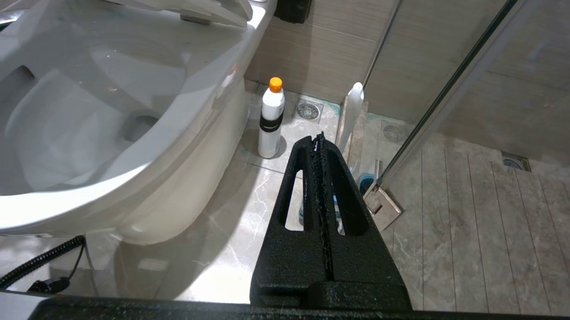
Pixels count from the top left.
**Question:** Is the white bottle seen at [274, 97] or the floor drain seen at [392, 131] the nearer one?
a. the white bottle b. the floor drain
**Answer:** a

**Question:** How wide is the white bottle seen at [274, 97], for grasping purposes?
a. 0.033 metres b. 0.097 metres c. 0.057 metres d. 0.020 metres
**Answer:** c

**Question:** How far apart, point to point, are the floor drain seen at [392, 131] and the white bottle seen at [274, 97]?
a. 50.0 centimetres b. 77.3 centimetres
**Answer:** a

